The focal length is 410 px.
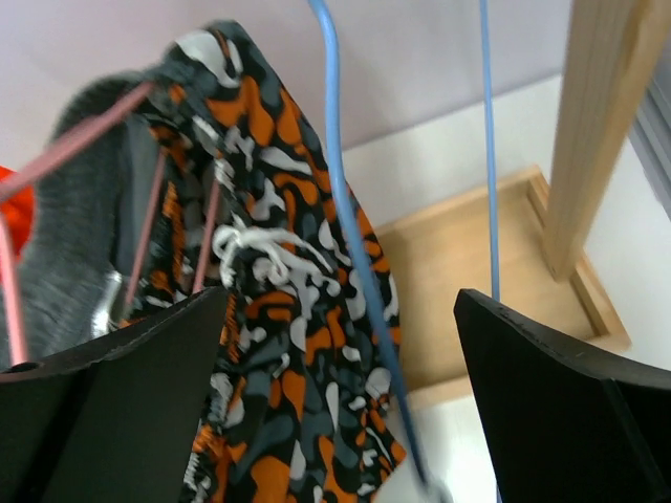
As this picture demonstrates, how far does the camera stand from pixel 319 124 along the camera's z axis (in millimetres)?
649

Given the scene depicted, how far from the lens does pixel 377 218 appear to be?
0.635 metres

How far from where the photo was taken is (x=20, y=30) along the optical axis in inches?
18.61

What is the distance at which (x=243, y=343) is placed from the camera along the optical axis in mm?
248

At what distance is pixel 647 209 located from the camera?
498 millimetres

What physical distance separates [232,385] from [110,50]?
1.572 ft

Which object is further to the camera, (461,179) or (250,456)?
(461,179)

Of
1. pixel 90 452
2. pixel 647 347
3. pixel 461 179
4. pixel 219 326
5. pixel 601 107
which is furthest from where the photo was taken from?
pixel 461 179

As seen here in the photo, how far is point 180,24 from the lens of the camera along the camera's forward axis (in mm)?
481

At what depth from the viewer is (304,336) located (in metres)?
0.314

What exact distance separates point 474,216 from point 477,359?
18.24 inches

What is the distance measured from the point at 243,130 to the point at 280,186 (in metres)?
0.052

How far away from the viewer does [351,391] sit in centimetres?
39.9

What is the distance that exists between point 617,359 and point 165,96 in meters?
0.267

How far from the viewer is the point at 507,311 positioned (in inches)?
4.56

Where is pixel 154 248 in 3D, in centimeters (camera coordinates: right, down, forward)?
(-10.7, -0.1, 23.3)

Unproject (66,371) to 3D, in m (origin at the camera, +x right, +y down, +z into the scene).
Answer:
(-0.046, 0.020, 0.068)

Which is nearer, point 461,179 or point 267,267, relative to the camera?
point 267,267

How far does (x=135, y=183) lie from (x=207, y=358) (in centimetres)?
19.7

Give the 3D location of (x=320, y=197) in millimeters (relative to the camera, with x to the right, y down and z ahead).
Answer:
(-20, -49, 380)

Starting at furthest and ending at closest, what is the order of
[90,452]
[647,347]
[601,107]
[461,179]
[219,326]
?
[461,179] > [647,347] > [601,107] > [219,326] > [90,452]

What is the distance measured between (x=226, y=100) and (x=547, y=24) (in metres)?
0.462
